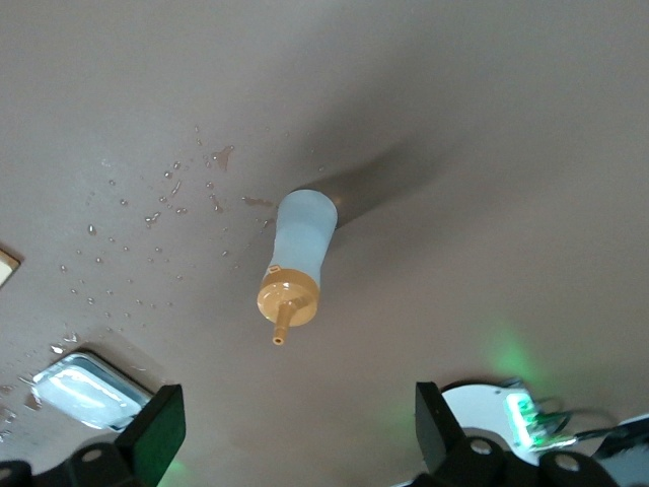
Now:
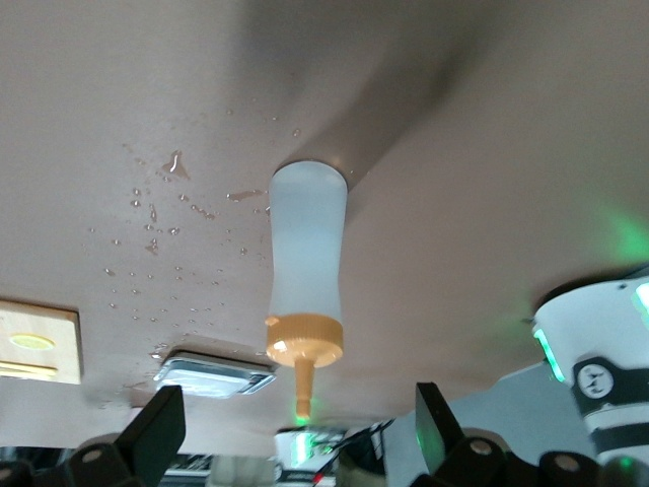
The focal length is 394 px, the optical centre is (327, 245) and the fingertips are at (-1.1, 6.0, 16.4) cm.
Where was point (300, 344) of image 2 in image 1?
[292, 290]
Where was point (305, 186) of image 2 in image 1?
[311, 207]
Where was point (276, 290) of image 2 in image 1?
[277, 256]
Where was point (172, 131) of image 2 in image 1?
[239, 130]
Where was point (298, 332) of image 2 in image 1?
[294, 280]
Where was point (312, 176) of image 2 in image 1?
[318, 203]
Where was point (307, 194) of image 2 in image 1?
[312, 212]
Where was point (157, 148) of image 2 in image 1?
[218, 138]
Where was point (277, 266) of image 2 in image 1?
[280, 243]
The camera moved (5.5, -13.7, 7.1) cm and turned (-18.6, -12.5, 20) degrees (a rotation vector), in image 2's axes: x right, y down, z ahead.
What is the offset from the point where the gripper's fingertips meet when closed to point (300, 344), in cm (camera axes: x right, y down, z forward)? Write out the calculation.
Same point in image 1: (292, 290)
Lens distortion: small
Without the rotation = (292, 290) rotated by (18.6, 12.5, -20) degrees = (373, 157)
Parallax in y = 157 - 344 = -187 px
Pixels from centre = 157 - 245 = -88 px
Depth = (focal length × move down - pixels from centre × move ahead) / parallax = (394 × (-13.7) - (-88) × 7.1) / (-187) = (-5397.8 - (-624.8)) / (-187) = -4773 / (-187) = 25.5 cm
Right of the camera = (x - centre x) × depth / focal length = (300 - 327) × 25.5 / 394 = -1.7 cm
Down from the camera = (y - centre y) × depth / focal length = (344 - 245) × 25.5 / 394 = 6.4 cm
Offset = (right, down, depth) - fingertips = (-1.7, 6.4, 25.5) - (-1.1, 6.0, 16.4) = (-0.6, 0.4, 9.1) cm
Between the fingers? no
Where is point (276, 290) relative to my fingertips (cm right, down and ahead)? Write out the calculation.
Same point in image 1: (277, 256)
Lens distortion: small
Without the rotation = (277, 256) rotated by (18.6, 12.5, -20) degrees = (346, 129)
Parallax in y = 129 - 290 = -161 px
Pixels from centre = 129 - 245 = -116 px
Depth = (focal length × move down - pixels from centre × move ahead) / parallax = (394 × (-13.7) - (-116) × 7.1) / (-161) = (-5397.8 - (-823.6)) / (-161) = -4574.2 / (-161) = 28.4 cm
Right of the camera = (x - centre x) × depth / focal length = (276 - 327) × 28.4 / 394 = -3.7 cm
Down from the camera = (y - centre y) × depth / focal length = (290 - 245) × 28.4 / 394 = 3.2 cm
Offset = (right, down, depth) - fingertips = (-3.7, 3.2, 28.4) - (-1.1, 6.0, 16.4) = (-2.6, -2.8, 12.0) cm
Between the fingers? no
